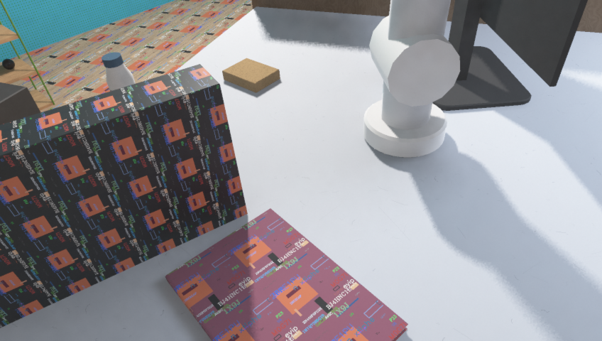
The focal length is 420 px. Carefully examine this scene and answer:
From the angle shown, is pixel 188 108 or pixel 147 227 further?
pixel 147 227

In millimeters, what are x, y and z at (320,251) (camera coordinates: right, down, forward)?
(23, 95, 489)

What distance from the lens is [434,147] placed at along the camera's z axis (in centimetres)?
62.2

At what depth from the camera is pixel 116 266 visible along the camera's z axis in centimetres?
48.9

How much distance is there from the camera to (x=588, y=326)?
41.1 cm

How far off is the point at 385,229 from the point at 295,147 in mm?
212

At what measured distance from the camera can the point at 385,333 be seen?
40.8cm

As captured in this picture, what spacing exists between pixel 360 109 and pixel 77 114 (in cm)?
46.4

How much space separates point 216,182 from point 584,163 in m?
0.509

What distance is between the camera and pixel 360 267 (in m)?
0.481

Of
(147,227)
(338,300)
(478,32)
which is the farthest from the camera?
(478,32)

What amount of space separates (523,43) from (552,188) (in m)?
0.199

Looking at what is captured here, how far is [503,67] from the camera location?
79.2 cm

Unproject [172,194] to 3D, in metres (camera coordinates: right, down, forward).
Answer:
(-0.146, 0.027, 0.475)

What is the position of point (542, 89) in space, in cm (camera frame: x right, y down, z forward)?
(42.9, -14.5, 74.5)

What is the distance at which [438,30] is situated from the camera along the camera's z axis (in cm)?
52.8

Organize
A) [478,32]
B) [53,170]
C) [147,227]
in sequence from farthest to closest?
[478,32]
[147,227]
[53,170]

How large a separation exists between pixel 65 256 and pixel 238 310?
194 millimetres

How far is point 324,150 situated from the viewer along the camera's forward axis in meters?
0.650

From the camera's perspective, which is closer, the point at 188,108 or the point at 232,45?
the point at 188,108

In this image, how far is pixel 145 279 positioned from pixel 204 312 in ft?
0.318

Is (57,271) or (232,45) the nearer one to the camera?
(57,271)

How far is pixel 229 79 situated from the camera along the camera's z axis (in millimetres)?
835
